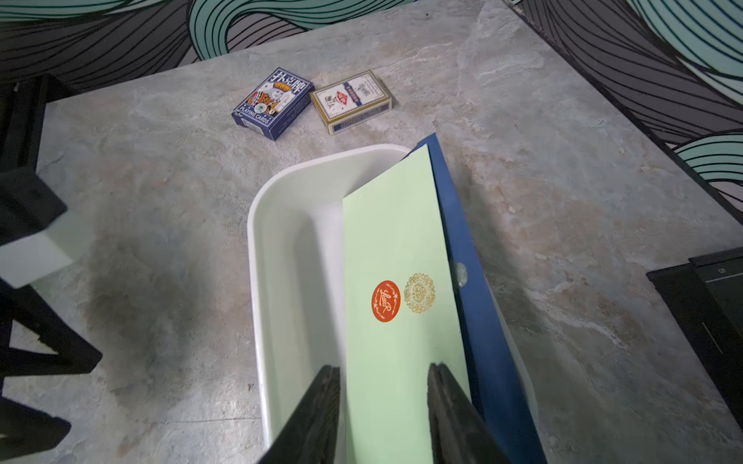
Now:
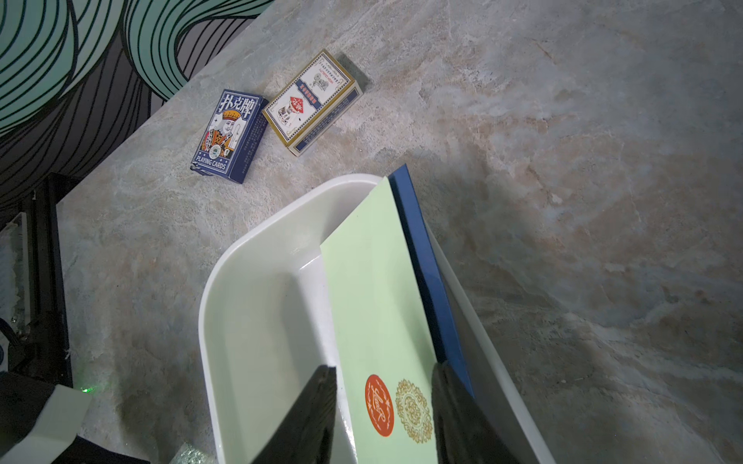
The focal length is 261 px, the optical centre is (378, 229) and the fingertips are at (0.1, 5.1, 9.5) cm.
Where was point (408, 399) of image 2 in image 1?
[417, 286]
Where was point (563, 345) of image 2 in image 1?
[506, 298]
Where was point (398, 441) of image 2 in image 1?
[399, 321]
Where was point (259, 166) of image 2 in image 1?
[294, 132]
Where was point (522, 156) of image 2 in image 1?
[494, 179]
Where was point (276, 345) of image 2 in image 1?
[286, 267]
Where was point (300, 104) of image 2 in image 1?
[345, 98]
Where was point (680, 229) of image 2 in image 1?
[577, 242]
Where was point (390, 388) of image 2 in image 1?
[400, 285]
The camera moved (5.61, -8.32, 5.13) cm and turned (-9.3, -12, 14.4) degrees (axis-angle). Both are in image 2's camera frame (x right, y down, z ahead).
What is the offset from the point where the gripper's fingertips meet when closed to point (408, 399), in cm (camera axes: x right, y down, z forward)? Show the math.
Same point in image 1: (417, 286)
Lens distortion: small
Corrected for the turn = (417, 286) rotated by (9.3, 12, -14.4) degrees = (482, 226)
Parallax in y = 226 - 399 = -173 px
Pixels from centre = 226 - 229 = -3 px
Depth = (focal length × move down - pixels from centre × move ahead) / parallax = (261 × (-8.32) - (-3) × 5.13) / (-173) = (-2171.52 - (-15.39)) / (-173) = -2156.13 / (-173) = 12.5 cm
Right of the camera ≈ 1.4 cm
Down from the camera ≈ 7.6 cm
Offset = (right, down, depth) - fingertips = (1.4, 7.6, 12.5) - (0.1, 5.1, 9.5) = (1.3, 2.5, 3.0) cm
Between the fingers? no
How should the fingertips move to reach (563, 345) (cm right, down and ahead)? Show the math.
Same point in image 1: (506, 298)
Lens distortion: small
Corrected for the turn = (506, 298) rotated by (9.3, 12, -14.4) degrees = (589, 216)
Parallax in y = 216 - 345 = -129 px
Pixels from centre = 216 - 229 = -13 px
Depth = (focal length × move down - pixels from centre × move ahead) / parallax = (261 × (-8.32) - (-13) × 5.13) / (-129) = (-2171.52 - (-66.69)) / (-129) = -2104.83 / (-129) = 16.3 cm
Right of the camera ≈ 11.6 cm
Down from the camera ≈ 6.8 cm
Offset = (right, down, depth) - fingertips = (11.6, 6.8, 16.3) - (0.1, 5.1, 9.5) = (11.5, 1.7, 6.8) cm
Between the fingers? no
